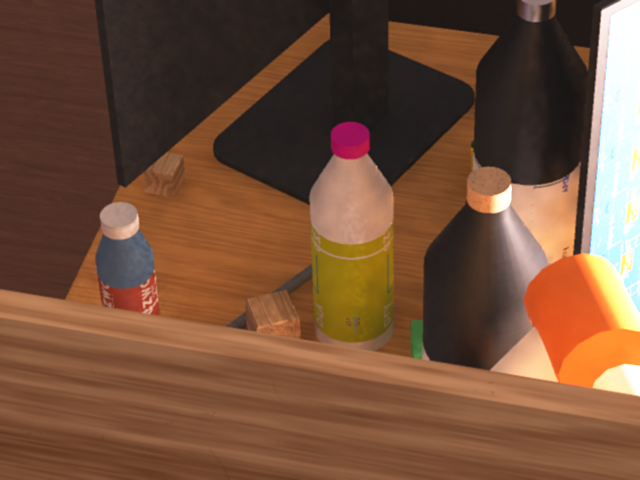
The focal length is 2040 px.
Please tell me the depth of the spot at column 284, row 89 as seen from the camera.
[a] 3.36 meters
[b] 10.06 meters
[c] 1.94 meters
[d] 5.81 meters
[c]
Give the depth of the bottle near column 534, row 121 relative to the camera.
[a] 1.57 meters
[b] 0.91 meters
[a]
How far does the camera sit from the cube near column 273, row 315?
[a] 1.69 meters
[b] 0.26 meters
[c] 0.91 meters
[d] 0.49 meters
[a]
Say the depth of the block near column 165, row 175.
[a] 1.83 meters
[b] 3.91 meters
[a]
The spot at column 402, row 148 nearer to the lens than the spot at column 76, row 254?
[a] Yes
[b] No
[a]
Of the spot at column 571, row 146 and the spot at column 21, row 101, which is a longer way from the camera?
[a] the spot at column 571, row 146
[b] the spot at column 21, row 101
[b]
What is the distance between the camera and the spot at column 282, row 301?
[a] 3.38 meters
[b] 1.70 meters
[b]
